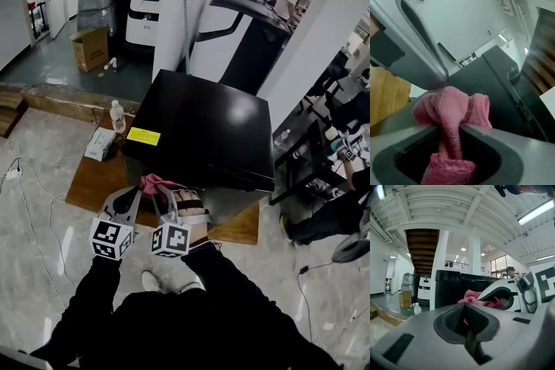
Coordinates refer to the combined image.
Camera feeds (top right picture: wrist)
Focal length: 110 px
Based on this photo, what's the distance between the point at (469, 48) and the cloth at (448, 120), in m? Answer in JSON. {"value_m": 3.82}
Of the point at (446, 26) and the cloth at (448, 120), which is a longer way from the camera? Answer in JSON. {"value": "point at (446, 26)"}
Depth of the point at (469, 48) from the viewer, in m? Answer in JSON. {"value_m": 3.61}
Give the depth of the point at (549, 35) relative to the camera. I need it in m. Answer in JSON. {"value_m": 1.81}
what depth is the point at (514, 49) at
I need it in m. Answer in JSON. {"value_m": 3.71}
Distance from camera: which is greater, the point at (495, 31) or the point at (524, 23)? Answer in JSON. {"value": "point at (495, 31)"}
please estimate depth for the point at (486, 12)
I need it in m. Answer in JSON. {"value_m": 2.70}
